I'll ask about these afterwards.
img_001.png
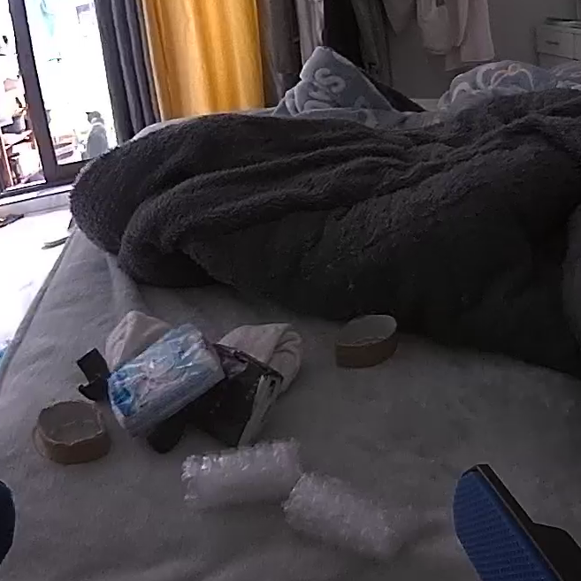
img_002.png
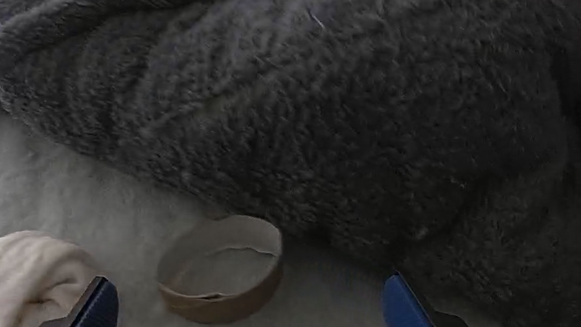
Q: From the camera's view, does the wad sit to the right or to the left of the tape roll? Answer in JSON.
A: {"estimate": "left"}
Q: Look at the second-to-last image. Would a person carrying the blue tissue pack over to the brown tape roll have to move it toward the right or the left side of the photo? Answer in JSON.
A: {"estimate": "left"}
